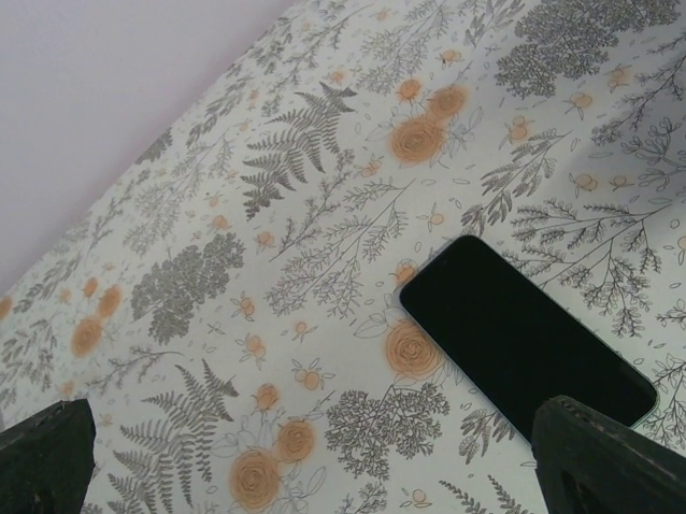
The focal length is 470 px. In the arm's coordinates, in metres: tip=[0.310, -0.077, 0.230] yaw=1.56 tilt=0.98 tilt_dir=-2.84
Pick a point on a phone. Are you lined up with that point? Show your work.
Phone: at (524, 350)
Going straight down, the gripper lands at: (471, 472)
Error right in the image ≈ 0.042 m
Error up in the image ≈ 0.066 m
Image right, in the arm's axes = (cos(yaw), sin(yaw)) = (cos(1.56), sin(1.56)) = (0.011, 1.000)
Image up, in the arm's axes = (-sin(yaw), cos(yaw)) = (-1.000, 0.011)
Move = error right × image right + error up × image up = 0.042 × (0.011, 1.000) + 0.066 × (-1.000, 0.011) = (-0.066, 0.043) m
Goal = tip + move = (0.310, -0.077) + (-0.066, 0.043) = (0.244, -0.034) m
Distance to move = √((-0.066)² + 0.043²) = 0.079 m
Lined up (within 0.02 m)? 0.079 ≥ 0.02, so no
